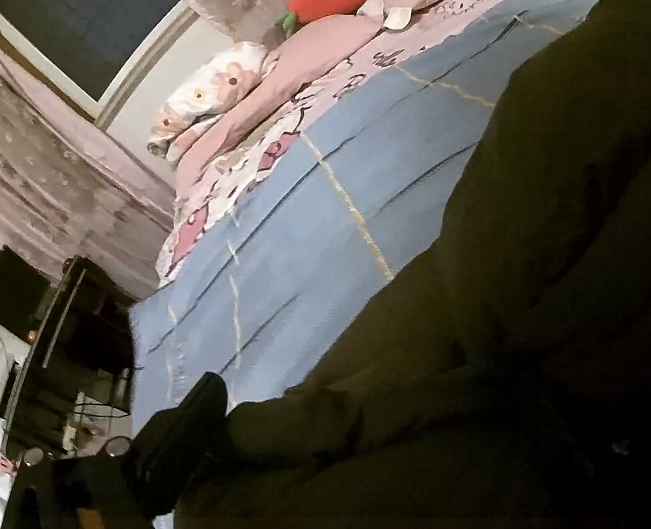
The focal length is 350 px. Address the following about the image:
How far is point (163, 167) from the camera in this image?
1.196m

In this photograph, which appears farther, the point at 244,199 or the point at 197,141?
the point at 197,141

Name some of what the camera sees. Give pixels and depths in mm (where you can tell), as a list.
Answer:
- large dark olive coat (594, 283)
- dark cluttered desk (56, 357)
- blue checked bedspread (283, 267): 318 mm
- curtained window (78, 12)

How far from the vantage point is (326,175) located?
359mm

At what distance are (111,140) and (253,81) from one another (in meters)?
0.700

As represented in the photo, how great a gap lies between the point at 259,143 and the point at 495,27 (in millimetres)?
500

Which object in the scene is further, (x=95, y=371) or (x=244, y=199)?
(x=95, y=371)

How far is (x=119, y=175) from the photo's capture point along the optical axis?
1112mm

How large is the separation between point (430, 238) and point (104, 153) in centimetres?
129.8

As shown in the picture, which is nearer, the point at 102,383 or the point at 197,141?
the point at 197,141

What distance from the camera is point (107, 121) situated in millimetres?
1042

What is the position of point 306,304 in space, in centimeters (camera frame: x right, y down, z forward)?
(-1.5, 3.0, 26.1)

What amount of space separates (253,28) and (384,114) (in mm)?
864

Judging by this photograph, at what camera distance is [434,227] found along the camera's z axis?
0.211 meters

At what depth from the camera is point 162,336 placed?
0.473m

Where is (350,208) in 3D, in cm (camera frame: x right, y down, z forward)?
(2.1, -4.7, 29.1)

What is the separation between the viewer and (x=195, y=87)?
0.752 metres

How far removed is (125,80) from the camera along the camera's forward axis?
0.979 metres
